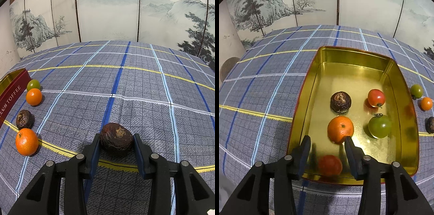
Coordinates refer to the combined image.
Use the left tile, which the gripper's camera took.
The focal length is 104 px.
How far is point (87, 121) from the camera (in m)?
0.14
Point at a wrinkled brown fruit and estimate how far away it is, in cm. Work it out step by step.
Pixel: (116, 138)
Edges: (101, 130), (130, 149)
Span in the image = √((130 - 101)² + (149 - 130)²) = 35 px
True span ≈ 3.7 cm
Depth = focal length × true span / span in the image = 104 × 3.7 / 35 = 11.0 cm
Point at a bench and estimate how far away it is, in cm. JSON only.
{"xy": [151, 97], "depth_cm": 17.6}
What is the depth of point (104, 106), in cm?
16.2
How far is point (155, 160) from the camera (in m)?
0.07
